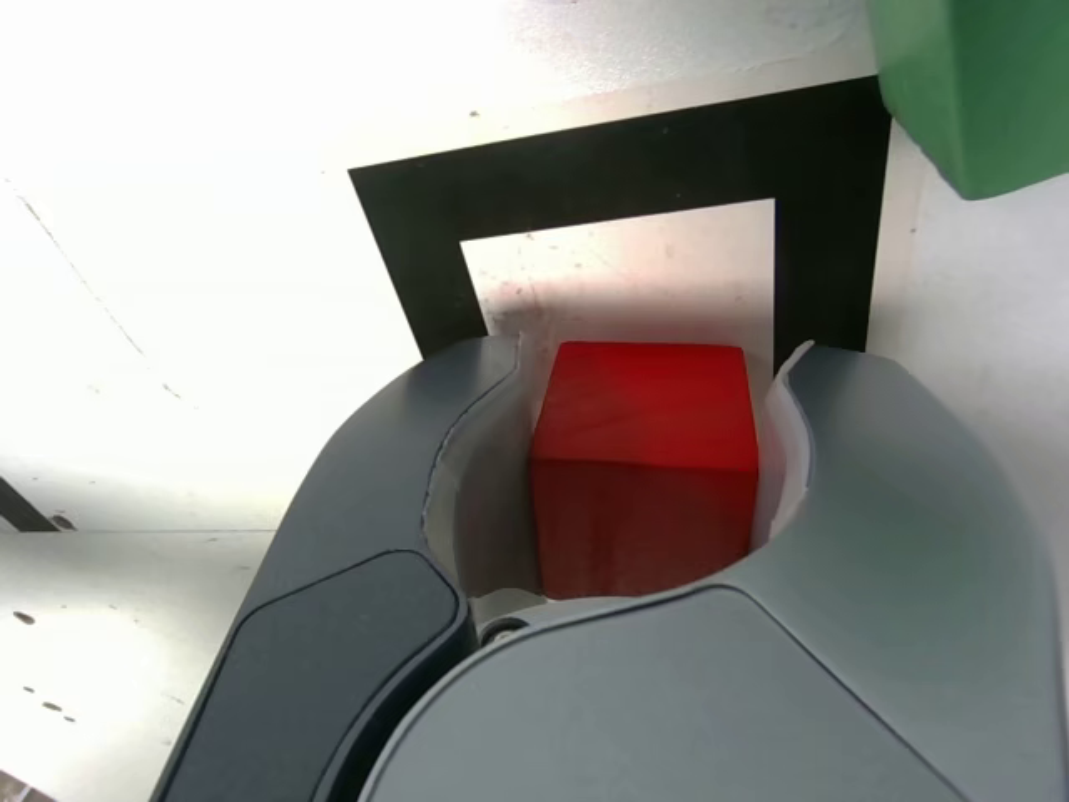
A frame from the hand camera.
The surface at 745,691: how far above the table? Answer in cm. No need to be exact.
9 centimetres.
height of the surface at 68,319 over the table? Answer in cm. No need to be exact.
0 centimetres.
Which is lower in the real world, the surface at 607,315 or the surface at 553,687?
The surface at 607,315.
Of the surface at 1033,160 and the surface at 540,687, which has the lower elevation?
The surface at 1033,160.
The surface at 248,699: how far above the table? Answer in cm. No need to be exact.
10 centimetres.
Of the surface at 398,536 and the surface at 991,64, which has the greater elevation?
The surface at 398,536.
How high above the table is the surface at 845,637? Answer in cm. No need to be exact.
9 centimetres.
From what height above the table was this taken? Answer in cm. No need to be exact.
12 centimetres.
